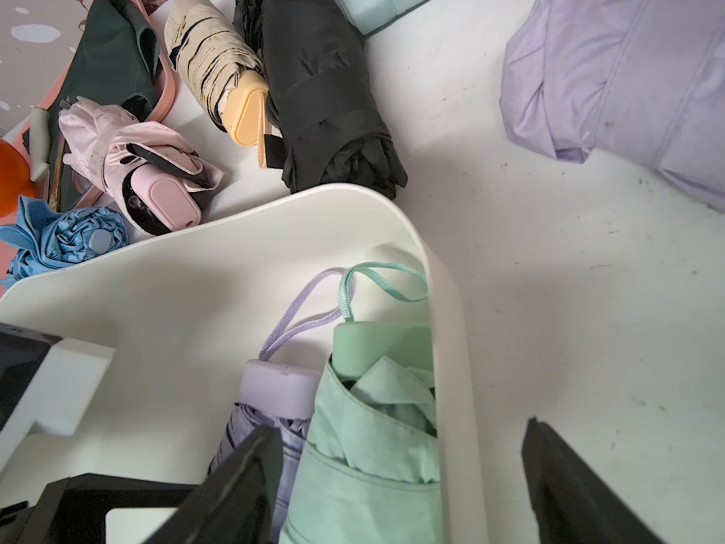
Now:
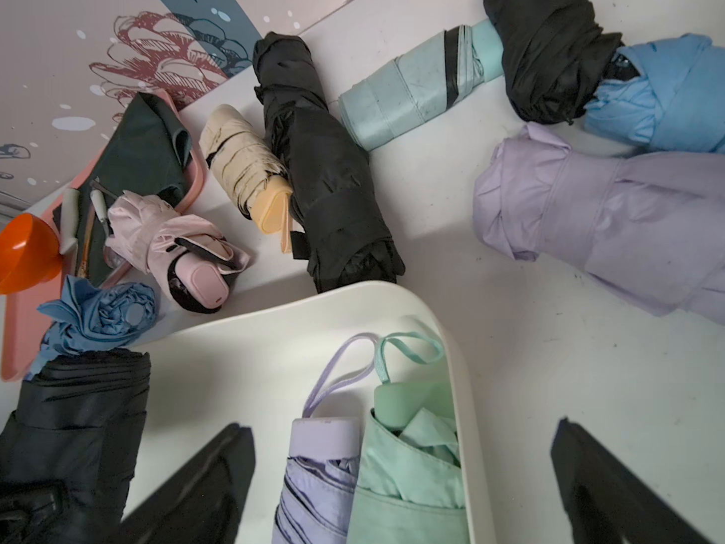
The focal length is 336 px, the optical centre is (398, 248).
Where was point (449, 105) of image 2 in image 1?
out of view
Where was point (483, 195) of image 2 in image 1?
[517, 62]
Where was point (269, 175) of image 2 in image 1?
[241, 69]
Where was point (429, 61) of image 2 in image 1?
out of view
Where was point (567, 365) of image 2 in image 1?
[622, 299]
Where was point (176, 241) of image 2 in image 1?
[130, 149]
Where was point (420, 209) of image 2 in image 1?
[430, 105]
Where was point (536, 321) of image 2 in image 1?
[581, 243]
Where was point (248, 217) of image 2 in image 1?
[221, 127]
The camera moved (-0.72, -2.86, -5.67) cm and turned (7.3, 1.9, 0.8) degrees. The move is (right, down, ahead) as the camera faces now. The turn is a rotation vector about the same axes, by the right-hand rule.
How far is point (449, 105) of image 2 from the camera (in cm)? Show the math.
Same point in image 1: out of view, so can't triangulate
Depth ~ 30.5 cm
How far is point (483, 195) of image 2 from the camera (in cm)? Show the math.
Same point in image 1: (517, 62)
Lens distortion: small, but non-square pixels can throw off triangulation
Depth ~ 22.6 cm
